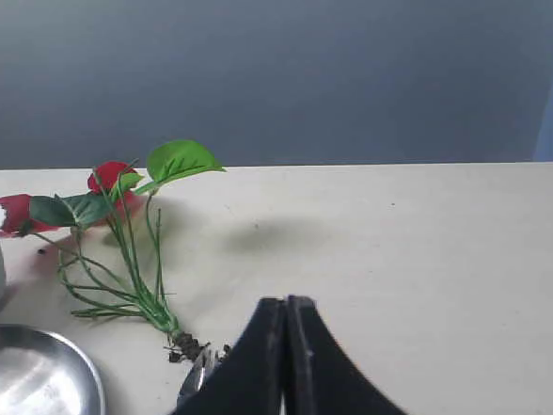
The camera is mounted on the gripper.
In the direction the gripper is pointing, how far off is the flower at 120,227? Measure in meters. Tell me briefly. Around 0.350m to go.
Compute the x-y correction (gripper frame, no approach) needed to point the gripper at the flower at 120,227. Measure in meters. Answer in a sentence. It's 0.171m to the left and 0.119m down in the gripper's frame.
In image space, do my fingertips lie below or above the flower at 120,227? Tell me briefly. The fingertips appear below the flower at 120,227 in the photo.
